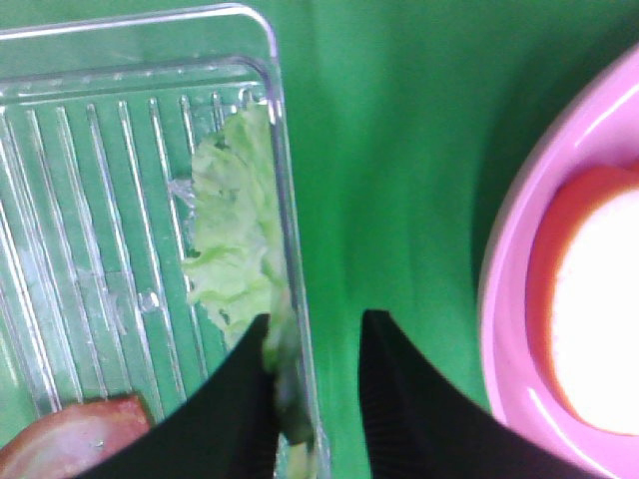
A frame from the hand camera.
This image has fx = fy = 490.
What distance is there between the spot at pixel (x=34, y=462) and the spot at pixel (x=166, y=438) (cm)? Use a full sentence.
=> A string stretched from the spot at pixel (x=34, y=462) to the spot at pixel (x=166, y=438) would measure 17.7 centimeters.
What distance is there between the spot at pixel (x=421, y=238) and the spot at pixel (x=612, y=349) (cm)? Use a full sentence.
=> A string stretched from the spot at pixel (x=421, y=238) to the spot at pixel (x=612, y=349) would measure 7.1 centimeters.
What distance is there between the spot at pixel (x=579, y=309) and the spot at pixel (x=197, y=428) (cm)? Use a full sentence.
=> A string stretched from the spot at pixel (x=579, y=309) to the spot at pixel (x=197, y=428) would measure 13.5 centimeters.
Of the two, the spot at pixel (x=166, y=438) and the spot at pixel (x=612, y=349), which is closest to the camera? Use a full sentence.
=> Of the two, the spot at pixel (x=166, y=438) and the spot at pixel (x=612, y=349), the one nearest the camera is the spot at pixel (x=166, y=438).
distance from camera to the spot at pixel (x=421, y=238) (cm)? Use a full sentence.
=> The distance from the camera to the spot at pixel (x=421, y=238) comes out to 18.2 centimeters.
Depth estimate for the spot at pixel (x=197, y=428), please. Give it in cm. Use a full sentence.
=> From the viewpoint of this photo, the spot at pixel (x=197, y=428) is 7.1 centimeters away.
What distance is the spot at pixel (x=579, y=309) from the camera at (cm)? Use a full sentence.
=> Looking through the camera, the spot at pixel (x=579, y=309) is about 16.0 centimeters away.
Find the depth of the spot at pixel (x=564, y=166). Give it in cm. Use a full sentence.
=> The distance from the camera to the spot at pixel (x=564, y=166) comes out to 16.0 centimeters.
